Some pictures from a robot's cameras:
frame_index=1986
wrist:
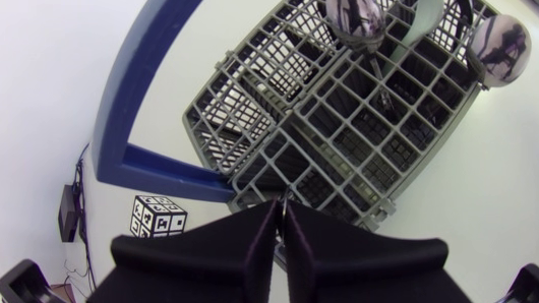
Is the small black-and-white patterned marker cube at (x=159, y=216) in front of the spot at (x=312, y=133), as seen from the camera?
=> No.
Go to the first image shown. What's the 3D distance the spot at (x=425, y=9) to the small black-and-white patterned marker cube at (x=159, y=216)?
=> 337 mm.
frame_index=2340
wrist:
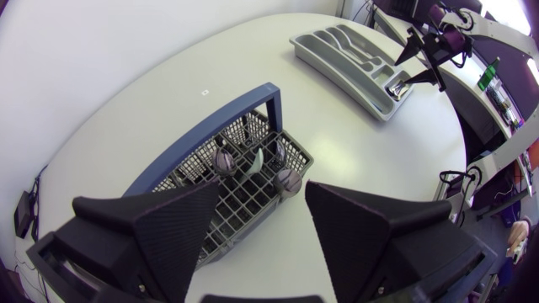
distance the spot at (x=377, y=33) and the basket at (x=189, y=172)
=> 945 mm.
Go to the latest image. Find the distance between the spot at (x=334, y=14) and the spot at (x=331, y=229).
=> 1463 mm.
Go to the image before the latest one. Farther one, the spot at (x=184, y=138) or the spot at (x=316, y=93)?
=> The spot at (x=184, y=138).
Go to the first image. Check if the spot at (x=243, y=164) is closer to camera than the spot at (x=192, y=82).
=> Yes.
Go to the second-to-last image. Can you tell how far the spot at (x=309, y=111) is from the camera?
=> 125 mm.
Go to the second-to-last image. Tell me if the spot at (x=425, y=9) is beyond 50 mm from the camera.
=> Yes.
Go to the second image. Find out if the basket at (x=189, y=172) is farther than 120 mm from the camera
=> Yes.
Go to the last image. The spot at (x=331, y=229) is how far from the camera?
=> 74 mm.
